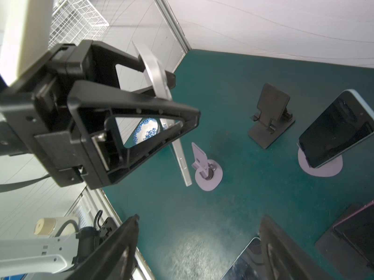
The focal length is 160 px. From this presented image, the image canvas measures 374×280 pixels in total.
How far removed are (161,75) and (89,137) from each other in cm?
5.3

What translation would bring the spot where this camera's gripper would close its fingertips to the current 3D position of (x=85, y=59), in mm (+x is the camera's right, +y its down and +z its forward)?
(-79, -102, 22)

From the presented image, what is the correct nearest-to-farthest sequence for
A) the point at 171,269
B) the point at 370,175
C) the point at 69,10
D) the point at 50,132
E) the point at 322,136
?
the point at 50,132
the point at 322,136
the point at 370,175
the point at 171,269
the point at 69,10

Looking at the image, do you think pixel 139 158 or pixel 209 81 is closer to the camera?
pixel 139 158

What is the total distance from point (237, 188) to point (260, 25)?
469mm

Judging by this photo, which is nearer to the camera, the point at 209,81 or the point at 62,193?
the point at 209,81

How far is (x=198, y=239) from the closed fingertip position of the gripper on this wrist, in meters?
0.37

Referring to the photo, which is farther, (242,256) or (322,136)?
(242,256)

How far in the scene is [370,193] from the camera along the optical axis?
281 millimetres

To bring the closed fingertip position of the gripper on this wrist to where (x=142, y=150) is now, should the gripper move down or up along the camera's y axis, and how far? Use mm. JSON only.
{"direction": "up", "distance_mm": 40}

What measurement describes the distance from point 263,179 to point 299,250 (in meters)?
0.36

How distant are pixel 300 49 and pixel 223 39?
28.3cm

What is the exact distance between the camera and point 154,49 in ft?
2.32

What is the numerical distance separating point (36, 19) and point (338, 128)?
0.36 meters

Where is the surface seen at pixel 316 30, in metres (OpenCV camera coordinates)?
(0.343, -0.271, 0.381)

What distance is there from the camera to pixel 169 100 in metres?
0.11

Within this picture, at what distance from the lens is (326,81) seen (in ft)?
1.32

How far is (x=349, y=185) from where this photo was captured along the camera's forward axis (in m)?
0.30

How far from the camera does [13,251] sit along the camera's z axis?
328mm

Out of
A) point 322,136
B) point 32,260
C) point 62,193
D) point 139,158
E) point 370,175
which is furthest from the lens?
point 62,193

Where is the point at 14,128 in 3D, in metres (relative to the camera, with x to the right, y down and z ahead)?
(-0.082, -0.005, 0.081)

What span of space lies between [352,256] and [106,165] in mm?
418

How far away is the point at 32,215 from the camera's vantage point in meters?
0.63

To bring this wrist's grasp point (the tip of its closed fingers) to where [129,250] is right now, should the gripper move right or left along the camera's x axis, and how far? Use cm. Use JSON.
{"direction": "left", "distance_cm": 3.6}

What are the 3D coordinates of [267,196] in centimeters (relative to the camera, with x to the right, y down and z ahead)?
(19.4, 12.7, 36.8)

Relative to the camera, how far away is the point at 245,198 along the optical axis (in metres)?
0.39

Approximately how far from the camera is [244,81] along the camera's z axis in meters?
0.54
